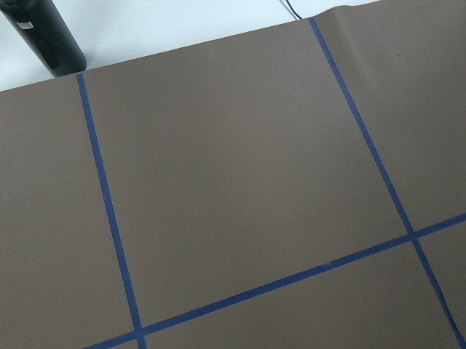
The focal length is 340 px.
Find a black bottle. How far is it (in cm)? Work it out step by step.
Pixel: (46, 37)
Opposite edges: (29, 45), (62, 18)
Size in the image = sqrt((62 - 29)^2 + (45 - 18)^2) = 43 px
Physical size ≈ 6.8 cm
Distance from the camera = focal length * physical size / size in the image = 340 * 6.8 / 43 = 53.8 cm
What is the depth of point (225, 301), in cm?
44.8
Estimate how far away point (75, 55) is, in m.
0.599
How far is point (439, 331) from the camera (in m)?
0.447
